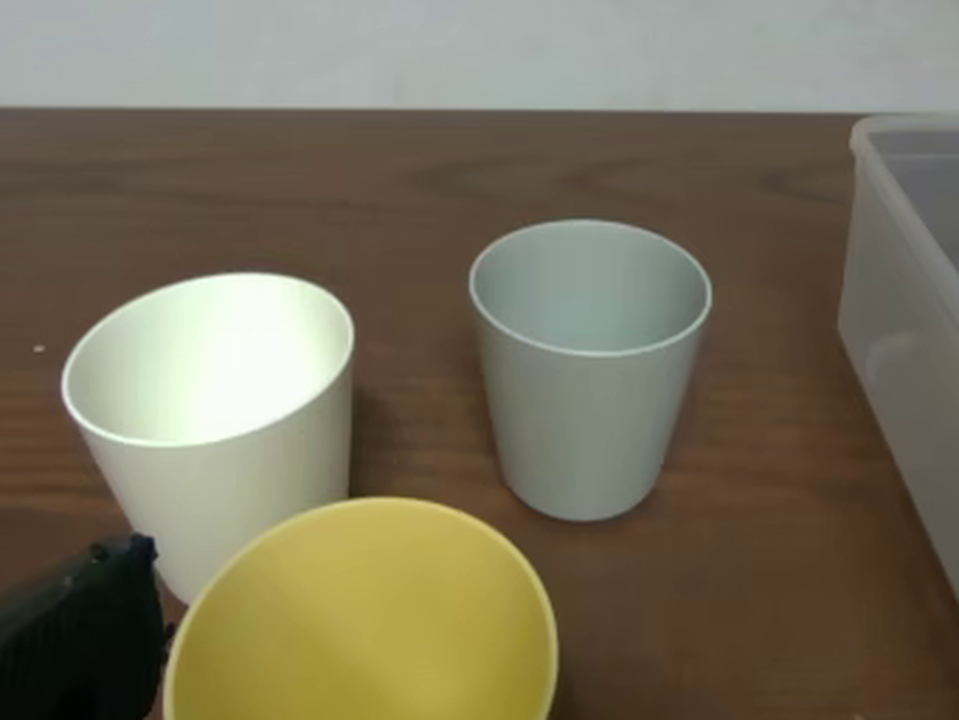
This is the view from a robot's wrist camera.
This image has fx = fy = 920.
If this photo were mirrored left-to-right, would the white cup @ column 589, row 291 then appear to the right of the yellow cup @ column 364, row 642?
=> No.
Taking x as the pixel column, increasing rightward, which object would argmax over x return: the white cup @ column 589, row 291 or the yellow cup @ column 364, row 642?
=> The white cup.
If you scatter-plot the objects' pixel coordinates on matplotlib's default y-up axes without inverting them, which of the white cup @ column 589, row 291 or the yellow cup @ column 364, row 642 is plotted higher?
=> The yellow cup.
